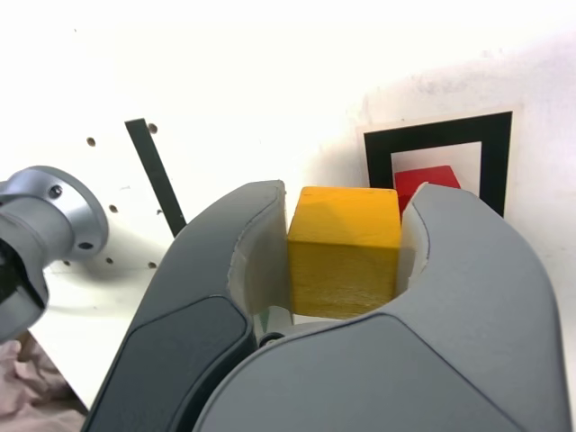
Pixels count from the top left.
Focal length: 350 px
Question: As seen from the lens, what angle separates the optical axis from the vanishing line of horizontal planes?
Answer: around 59°

